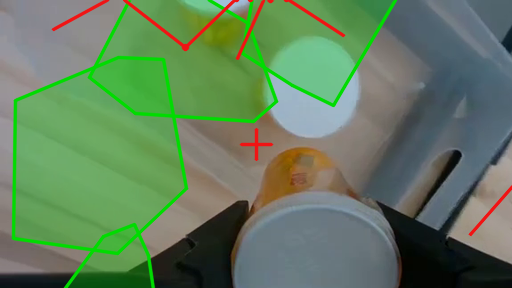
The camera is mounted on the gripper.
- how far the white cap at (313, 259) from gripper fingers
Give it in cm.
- 3.8cm
